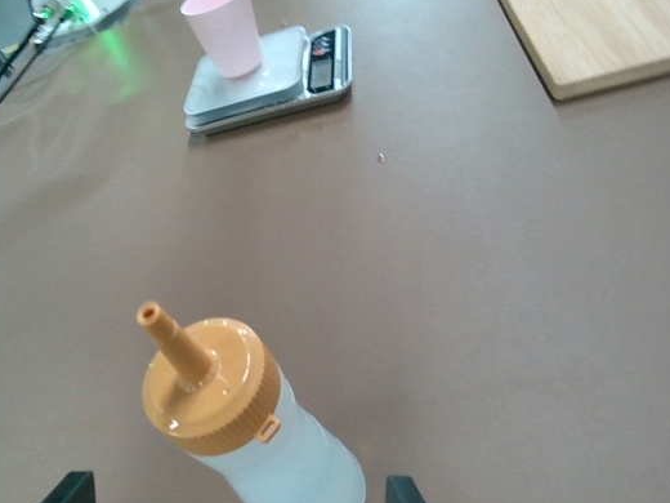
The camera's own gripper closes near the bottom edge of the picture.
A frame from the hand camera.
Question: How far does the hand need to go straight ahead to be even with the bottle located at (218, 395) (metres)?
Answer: approximately 0.021 metres

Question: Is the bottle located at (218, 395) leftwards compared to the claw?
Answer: yes

